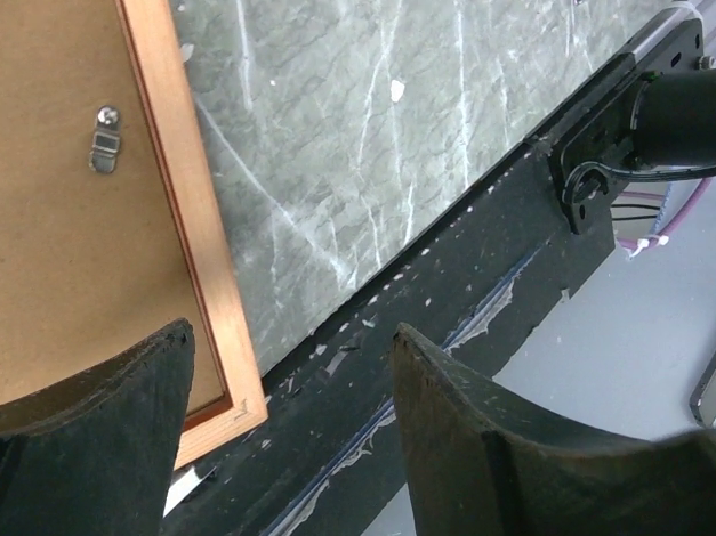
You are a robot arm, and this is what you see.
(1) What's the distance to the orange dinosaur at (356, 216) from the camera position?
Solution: I don't see an orange dinosaur.
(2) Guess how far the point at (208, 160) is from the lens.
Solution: 192mm
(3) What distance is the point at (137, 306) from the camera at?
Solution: 175mm
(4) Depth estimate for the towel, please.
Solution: I don't see any towel in this image.
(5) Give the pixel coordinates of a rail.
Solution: (177, 189)
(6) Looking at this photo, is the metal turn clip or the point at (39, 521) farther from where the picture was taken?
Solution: the metal turn clip
